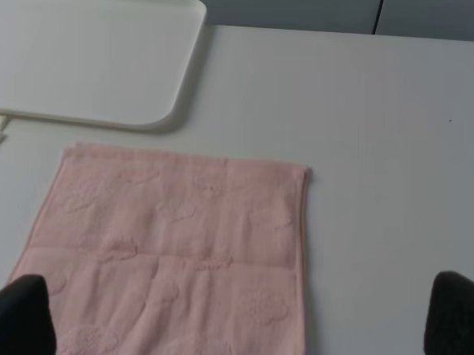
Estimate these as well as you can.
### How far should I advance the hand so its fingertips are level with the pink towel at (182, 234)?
27.2 centimeters.

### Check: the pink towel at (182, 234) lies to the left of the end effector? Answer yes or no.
Yes.

